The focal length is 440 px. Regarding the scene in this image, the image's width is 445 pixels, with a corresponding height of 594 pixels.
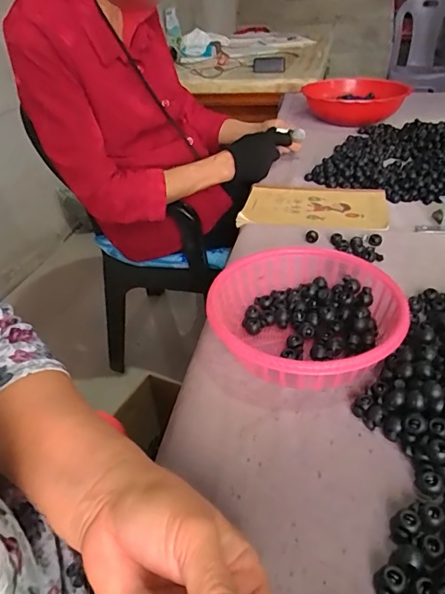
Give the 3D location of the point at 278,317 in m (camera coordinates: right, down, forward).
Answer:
(0.054, 0.020, 0.424)

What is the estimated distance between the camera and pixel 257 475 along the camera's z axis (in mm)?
309

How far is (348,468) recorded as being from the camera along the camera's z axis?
0.308m

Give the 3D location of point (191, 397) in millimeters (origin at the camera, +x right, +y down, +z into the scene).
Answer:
(-26, 85, 369)

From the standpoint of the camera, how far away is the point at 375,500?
0.945ft

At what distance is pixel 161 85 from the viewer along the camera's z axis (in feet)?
2.750

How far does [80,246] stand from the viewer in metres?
1.802

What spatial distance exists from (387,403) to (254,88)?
174.2 cm

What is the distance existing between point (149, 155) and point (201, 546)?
743 mm

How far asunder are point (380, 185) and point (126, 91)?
0.463 metres

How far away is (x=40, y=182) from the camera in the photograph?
162.1 cm

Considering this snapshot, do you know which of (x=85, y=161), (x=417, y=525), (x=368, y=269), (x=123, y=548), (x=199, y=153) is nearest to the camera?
(x=123, y=548)

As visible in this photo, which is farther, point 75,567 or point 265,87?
point 265,87

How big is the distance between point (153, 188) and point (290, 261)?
375mm

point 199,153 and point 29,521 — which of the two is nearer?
point 29,521

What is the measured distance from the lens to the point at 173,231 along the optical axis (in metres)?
0.900

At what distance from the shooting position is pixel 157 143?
0.834 meters

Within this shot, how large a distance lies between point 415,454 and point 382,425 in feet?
0.101

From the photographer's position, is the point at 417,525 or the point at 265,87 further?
the point at 265,87

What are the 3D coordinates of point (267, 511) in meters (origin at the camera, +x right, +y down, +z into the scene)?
(0.030, 0.141, 0.287)

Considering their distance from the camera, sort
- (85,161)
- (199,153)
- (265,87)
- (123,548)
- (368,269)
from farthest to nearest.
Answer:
(265,87) > (199,153) > (85,161) > (368,269) > (123,548)

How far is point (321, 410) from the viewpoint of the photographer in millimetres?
350

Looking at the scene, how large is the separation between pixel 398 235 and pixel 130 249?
56.7cm
